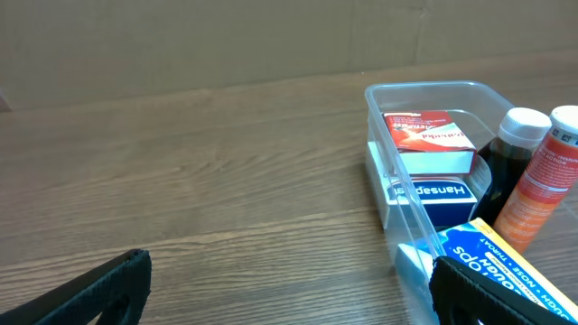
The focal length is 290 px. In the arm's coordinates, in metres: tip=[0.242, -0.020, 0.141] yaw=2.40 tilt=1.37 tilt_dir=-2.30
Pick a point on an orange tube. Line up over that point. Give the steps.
Orange tube: pixel (546, 181)
Spot straight below the gripper: below the image
Offset right in the image: about 0.176 m
Offset up in the image: about 0.099 m
Image right, in the arm's axes = (cos(yaw), sin(yaw)) = (cos(2.40), sin(2.40)) = (-0.737, 0.675)
Image up, in the arm's axes = (-sin(yaw), cos(yaw)) = (-0.675, -0.737)
Move = offset right * image right + offset up * image up = 0.176 * (-0.737, 0.675) + 0.099 * (-0.675, -0.737) = (-0.197, 0.046) m
Goal = tip + move = (0.242, -0.020) + (-0.197, 0.046) = (0.045, 0.026) m
Distance to move = sqrt((-0.197)^2 + 0.046^2) = 0.202 m
Lined up to begin with (within 0.02 m)? 0.202 >= 0.02, so no
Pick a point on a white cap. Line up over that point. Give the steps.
White cap: pixel (526, 125)
Spot straight below the gripper: below the image
Offset right in the image: about 0.180 m
Offset up in the image: about 0.141 m
Image right, in the arm's axes = (cos(yaw), sin(yaw)) = (cos(2.40), sin(2.40)) = (-0.737, 0.675)
Image up, in the arm's axes = (-sin(yaw), cos(yaw)) = (-0.675, -0.737)
Move = offset right * image right + offset up * image up = 0.180 * (-0.737, 0.675) + 0.141 * (-0.675, -0.737) = (-0.228, 0.018) m
Goal = tip + move = (0.242, -0.020) + (-0.228, 0.018) = (0.014, -0.002) m
Distance to move = sqrt((-0.228)^2 + 0.018^2) = 0.229 m
Lined up to begin with (within 0.02 m)? 0.229 >= 0.02, so no
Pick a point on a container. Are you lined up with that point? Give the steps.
Container: pixel (476, 107)
Spot straight below the gripper: below the image
Offset right in the image: about 0.201 m
Offset up in the image: about 0.237 m
Image right, in the arm's axes = (cos(yaw), sin(yaw)) = (cos(2.40), sin(2.40)) = (-0.737, 0.675)
Image up, in the arm's axes = (-sin(yaw), cos(yaw)) = (-0.675, -0.737)
Move = offset right * image right + offset up * image up = 0.201 * (-0.737, 0.675) + 0.237 * (-0.675, -0.737) = (-0.308, -0.039) m
Goal = tip + move = (0.242, -0.020) + (-0.308, -0.039) = (-0.066, -0.059) m
Distance to move = sqrt((-0.308)^2 + (-0.039)^2) = 0.310 m
Lined up (within 0.02 m)? 0.310 >= 0.02, so no
